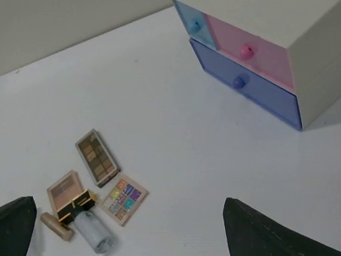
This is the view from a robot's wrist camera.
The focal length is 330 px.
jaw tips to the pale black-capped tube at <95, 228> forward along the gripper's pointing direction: 172 mm
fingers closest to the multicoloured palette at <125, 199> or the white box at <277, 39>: the white box
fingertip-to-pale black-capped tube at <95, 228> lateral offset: left by 65 mm
